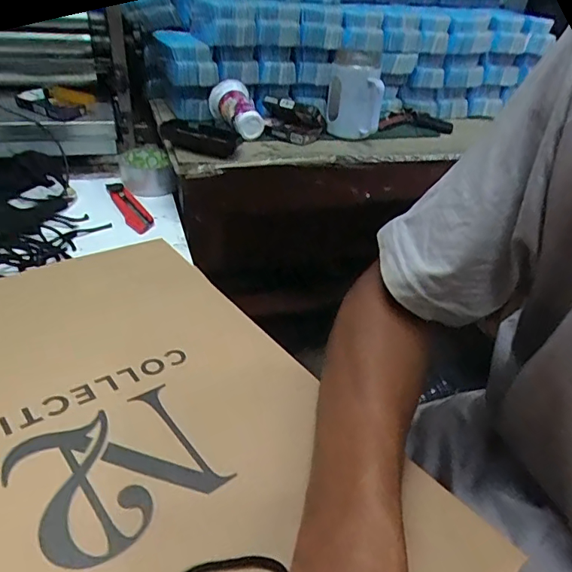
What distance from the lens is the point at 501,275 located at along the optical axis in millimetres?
326

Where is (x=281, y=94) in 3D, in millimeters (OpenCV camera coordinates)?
(-7, -324, 816)

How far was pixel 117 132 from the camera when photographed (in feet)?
2.51

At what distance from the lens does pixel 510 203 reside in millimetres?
297

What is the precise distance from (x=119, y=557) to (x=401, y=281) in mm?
248

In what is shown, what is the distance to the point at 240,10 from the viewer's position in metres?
0.79

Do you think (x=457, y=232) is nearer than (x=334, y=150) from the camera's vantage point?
Yes

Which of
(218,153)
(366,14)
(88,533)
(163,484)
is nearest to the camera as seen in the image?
(88,533)

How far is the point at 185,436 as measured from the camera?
1.133 ft

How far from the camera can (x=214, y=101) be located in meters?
0.78

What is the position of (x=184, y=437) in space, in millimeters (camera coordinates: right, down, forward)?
(-72, 109, 345)

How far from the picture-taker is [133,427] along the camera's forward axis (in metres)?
0.34

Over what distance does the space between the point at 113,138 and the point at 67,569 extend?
2.244 ft

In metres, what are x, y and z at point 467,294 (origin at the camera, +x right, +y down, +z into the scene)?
(0.126, 0.006, 0.336)

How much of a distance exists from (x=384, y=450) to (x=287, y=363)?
0.15 metres

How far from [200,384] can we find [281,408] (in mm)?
67

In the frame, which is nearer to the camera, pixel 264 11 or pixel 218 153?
pixel 218 153

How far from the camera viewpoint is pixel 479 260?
31.9cm

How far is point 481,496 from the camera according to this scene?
40.4cm

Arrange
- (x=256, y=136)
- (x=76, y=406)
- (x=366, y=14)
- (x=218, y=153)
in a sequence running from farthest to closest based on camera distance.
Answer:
(x=366, y=14) > (x=256, y=136) > (x=218, y=153) > (x=76, y=406)

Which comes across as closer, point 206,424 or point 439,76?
point 206,424

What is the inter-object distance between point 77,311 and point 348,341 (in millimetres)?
262

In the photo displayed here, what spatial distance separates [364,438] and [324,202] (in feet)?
1.65
